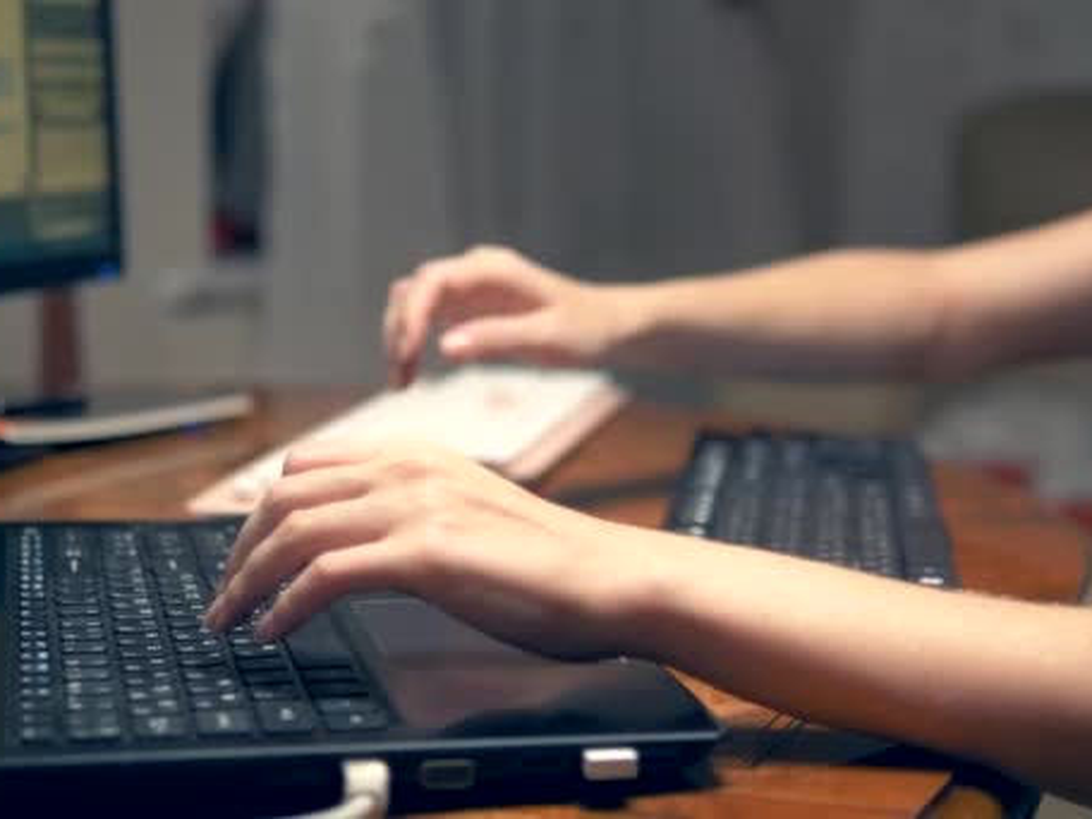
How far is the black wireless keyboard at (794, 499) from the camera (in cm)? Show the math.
Endpoints: (674, 489), (952, 548)
Real size ≈ 11.7 cm
Size in pixels = √((952 - 674)² + (548 - 489)²) = 284 px
Focal length ≈ 3150 px
Distance = focal length · real size / size in pixels = 3150 · 11.7 / 284 = 129.8 cm
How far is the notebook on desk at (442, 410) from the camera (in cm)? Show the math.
Endpoints: (187, 509), (625, 394)
Real size ≈ 20.7 cm
Size in pixels = √((625 - 187)² + (509 - 394)²) = 453 px
Distance = focal length · real size / size in pixels = 3150 · 20.7 / 453 = 143.9 cm
